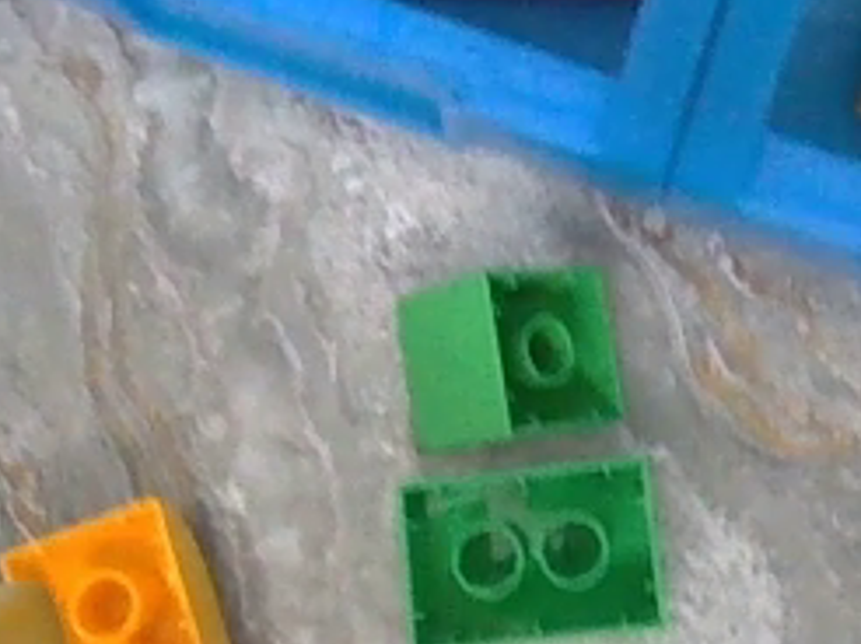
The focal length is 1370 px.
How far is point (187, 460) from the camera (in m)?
0.281
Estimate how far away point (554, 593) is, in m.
0.255
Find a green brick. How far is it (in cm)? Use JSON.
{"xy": [516, 554], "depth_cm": 25.4}
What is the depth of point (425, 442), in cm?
26.7
